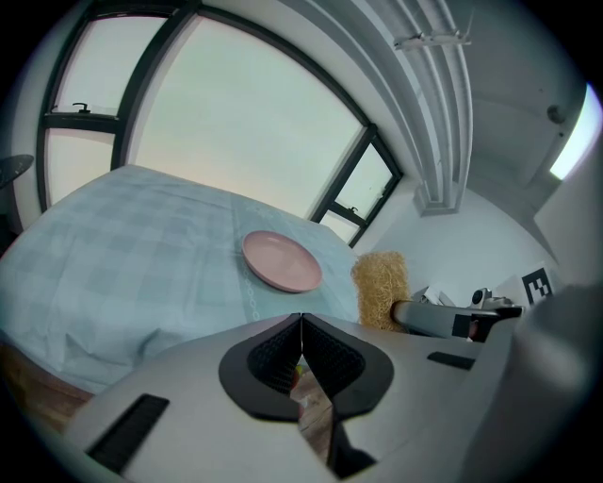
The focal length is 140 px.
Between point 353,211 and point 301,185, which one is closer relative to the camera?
point 301,185

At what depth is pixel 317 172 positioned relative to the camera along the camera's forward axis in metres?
1.142

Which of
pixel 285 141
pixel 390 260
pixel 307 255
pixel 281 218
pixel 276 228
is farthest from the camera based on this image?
pixel 285 141

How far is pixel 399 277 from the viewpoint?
0.450 ft

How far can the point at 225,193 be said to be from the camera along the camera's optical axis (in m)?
0.632

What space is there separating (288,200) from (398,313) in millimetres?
1187

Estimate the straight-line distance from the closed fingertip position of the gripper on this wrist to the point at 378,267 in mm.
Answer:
84

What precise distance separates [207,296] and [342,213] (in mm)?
1458

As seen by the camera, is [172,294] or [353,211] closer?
[172,294]

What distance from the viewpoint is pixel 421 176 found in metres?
1.292

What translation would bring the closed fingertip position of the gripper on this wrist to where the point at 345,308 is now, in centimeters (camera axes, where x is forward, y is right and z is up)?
(27.8, 12.1, -13.9)

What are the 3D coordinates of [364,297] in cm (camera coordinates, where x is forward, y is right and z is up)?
(14.1, 6.8, -5.9)

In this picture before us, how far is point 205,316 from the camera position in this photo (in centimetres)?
19.2

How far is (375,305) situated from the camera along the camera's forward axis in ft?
0.441

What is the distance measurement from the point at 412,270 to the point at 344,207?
152.0cm

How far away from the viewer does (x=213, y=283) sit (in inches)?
9.80

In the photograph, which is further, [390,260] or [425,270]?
[425,270]

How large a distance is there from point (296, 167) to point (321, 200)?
1.285ft

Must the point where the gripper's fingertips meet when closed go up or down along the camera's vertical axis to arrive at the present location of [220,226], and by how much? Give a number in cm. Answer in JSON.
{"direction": "up", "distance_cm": 10.5}

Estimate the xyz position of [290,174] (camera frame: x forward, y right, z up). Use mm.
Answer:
(1065, -84, 553)

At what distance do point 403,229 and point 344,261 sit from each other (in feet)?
5.578

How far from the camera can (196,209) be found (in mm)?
405

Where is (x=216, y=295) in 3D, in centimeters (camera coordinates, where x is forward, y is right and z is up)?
(23.3, -15.7, -9.7)

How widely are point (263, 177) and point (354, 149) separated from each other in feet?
2.699

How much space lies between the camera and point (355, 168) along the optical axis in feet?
4.011

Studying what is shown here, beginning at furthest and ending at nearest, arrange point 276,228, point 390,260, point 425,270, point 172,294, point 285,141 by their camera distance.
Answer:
point 425,270 → point 285,141 → point 276,228 → point 172,294 → point 390,260

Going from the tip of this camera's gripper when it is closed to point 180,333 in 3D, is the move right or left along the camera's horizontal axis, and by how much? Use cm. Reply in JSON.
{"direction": "left", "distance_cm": 17.8}
